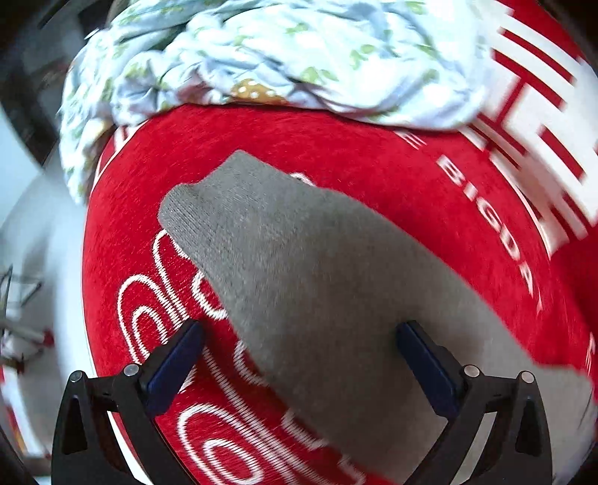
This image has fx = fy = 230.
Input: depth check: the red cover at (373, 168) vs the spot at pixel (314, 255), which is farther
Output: The red cover at (373, 168)
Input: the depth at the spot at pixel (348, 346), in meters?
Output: Around 0.100 m
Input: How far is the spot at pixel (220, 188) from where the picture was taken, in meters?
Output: Around 0.130 m
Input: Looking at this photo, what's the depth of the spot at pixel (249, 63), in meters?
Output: Around 0.141 m
